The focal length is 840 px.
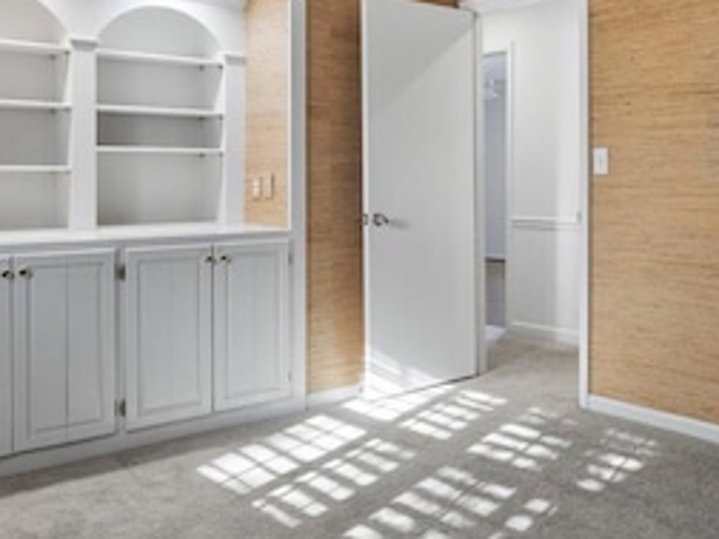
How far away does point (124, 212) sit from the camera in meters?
4.44

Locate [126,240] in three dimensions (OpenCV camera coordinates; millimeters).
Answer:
(-1038, -144, 3846)

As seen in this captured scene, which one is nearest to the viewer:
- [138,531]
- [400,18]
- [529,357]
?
[138,531]

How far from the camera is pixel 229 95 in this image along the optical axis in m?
4.55

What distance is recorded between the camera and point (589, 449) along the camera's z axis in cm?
382

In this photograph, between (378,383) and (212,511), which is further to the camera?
(378,383)

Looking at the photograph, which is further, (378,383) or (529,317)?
(529,317)

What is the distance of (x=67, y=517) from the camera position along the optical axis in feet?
10.5

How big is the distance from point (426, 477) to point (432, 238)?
1.62 meters

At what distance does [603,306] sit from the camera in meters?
4.32

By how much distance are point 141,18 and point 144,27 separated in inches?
1.8

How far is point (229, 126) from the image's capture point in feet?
15.0

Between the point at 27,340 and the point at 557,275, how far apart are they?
3795 mm

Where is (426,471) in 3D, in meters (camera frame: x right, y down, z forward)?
(0.29, 0.82, 3.58)

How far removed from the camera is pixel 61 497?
3401mm

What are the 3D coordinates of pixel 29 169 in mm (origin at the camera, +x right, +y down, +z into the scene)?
(-1524, -479, 3965)

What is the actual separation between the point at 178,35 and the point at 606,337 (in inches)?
109

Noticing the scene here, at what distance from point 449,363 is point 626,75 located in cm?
193

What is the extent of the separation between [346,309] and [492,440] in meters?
1.11

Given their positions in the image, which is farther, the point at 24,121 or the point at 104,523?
the point at 24,121

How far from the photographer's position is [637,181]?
4073mm

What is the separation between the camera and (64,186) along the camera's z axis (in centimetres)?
416

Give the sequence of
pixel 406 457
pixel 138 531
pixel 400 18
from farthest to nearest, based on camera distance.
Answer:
pixel 400 18
pixel 406 457
pixel 138 531
